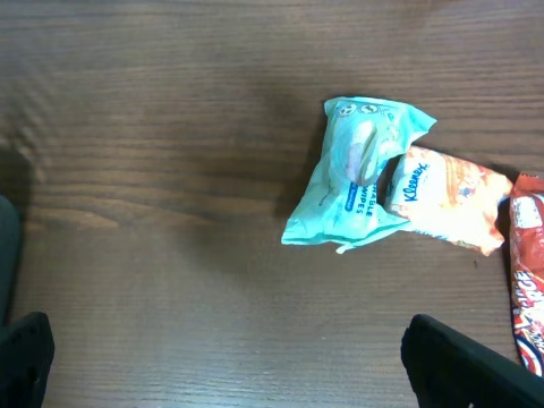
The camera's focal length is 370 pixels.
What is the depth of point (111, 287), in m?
0.270
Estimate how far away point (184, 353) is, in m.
0.254
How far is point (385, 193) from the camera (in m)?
0.252
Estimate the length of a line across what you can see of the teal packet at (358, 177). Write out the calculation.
True span ≈ 10.8 cm
Opposite edges: (340, 252), (377, 100)
Span in pixels = √((377 - 340)² + (252 - 100)²) = 156 px
